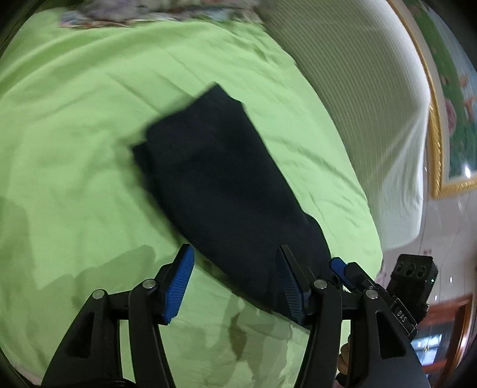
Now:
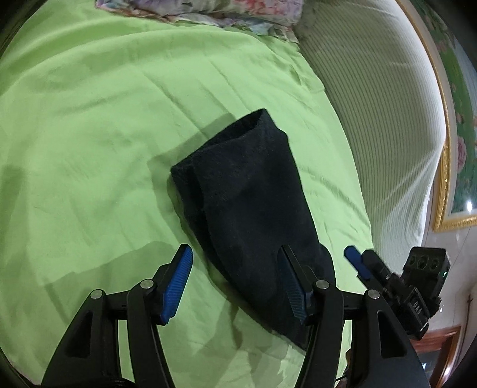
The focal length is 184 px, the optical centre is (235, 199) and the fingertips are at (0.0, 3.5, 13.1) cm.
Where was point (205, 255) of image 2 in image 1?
[172, 227]
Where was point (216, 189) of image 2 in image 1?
[167, 157]
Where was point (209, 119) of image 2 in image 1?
[167, 102]
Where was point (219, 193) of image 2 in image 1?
[170, 160]
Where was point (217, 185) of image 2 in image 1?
[168, 153]
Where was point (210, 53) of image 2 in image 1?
[165, 45]
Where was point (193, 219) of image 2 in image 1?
[152, 188]
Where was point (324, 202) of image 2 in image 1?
[307, 173]
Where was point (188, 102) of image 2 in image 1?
[147, 90]
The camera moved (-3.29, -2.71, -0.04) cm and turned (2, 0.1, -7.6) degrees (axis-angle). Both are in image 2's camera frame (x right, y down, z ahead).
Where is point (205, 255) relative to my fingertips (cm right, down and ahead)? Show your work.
In image 1: (172, 227)
Lens distortion: too large to triangulate
Estimated depth: about 16.0 cm
Right of the camera: about -2.7 cm
Down from the camera: about 5.1 cm
From the fingertips = (right, down, depth) - fingertips = (-2.7, 5.1, 16.0) - (0.0, 3.5, 13.1) = (-2.7, 1.6, 2.9) cm
Between the fingers? no
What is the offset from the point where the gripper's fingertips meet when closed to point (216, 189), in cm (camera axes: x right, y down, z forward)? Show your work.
In image 1: (167, 157)
Lens distortion: too large to triangulate
Estimated depth: about 14.2 cm
Right of the camera = (x - centre x) * depth / focal length = (216 - 235) * 14.2 / 184 = -1.5 cm
Down from the camera = (y - centre y) * depth / focal length = (189 - 199) * 14.2 / 184 = -0.8 cm
From the fingertips = (right, down, depth) - fingertips = (-1.5, -0.8, 14.2) - (0.0, 3.5, 13.1) = (-1.5, -4.3, 1.1) cm
Between the fingers? no
